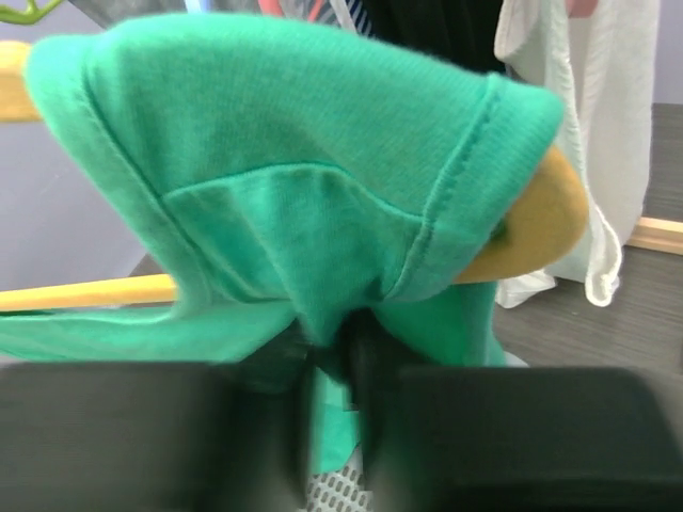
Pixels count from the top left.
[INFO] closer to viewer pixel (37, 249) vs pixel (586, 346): pixel (586, 346)
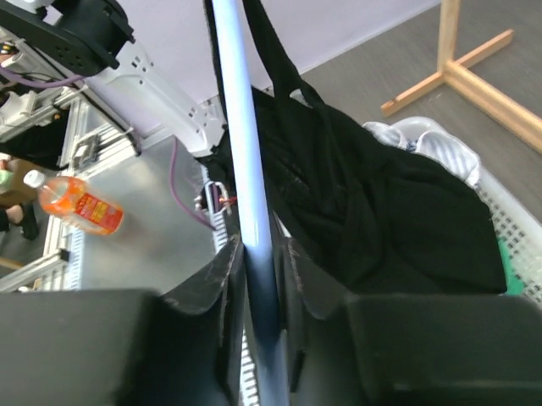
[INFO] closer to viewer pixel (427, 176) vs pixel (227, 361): pixel (227, 361)
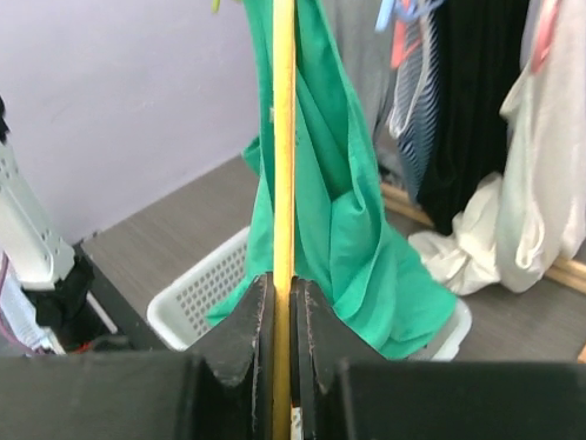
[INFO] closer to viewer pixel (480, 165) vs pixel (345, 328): pixel (345, 328)
